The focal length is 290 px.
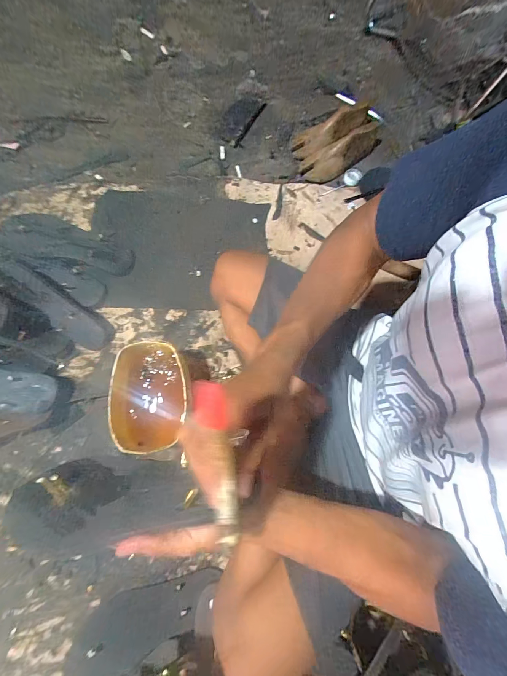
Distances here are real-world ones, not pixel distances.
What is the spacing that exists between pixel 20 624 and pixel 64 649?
8.8 centimetres

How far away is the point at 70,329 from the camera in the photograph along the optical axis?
602mm

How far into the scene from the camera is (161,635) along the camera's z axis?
475 millimetres

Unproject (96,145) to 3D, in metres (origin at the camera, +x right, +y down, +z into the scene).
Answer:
(-0.401, -0.492, 0.743)

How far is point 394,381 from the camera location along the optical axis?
30.3cm

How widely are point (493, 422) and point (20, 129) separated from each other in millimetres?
1130

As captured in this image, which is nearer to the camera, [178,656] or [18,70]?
[178,656]

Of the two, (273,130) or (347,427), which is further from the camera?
(273,130)

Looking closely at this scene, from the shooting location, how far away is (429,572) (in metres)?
0.29

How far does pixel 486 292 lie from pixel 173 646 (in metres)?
0.66

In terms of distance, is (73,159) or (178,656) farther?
(73,159)

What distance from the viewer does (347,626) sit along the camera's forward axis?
424 millimetres

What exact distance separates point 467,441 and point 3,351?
2.392 ft

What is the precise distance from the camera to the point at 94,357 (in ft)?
2.06

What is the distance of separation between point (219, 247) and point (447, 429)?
0.60 metres

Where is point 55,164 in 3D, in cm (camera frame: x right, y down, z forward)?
(-49.4, -43.3, 72.6)

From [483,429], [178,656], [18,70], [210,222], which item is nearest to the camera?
[483,429]

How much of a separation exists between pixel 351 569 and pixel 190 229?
2.235 feet

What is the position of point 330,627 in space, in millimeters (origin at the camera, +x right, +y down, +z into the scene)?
(112, 420, 421)

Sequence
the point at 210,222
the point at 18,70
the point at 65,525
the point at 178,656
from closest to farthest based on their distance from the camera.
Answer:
the point at 65,525 → the point at 178,656 → the point at 210,222 → the point at 18,70

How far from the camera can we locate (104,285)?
654 mm

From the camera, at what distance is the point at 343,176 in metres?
0.76

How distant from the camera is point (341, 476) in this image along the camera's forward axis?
1.501 ft
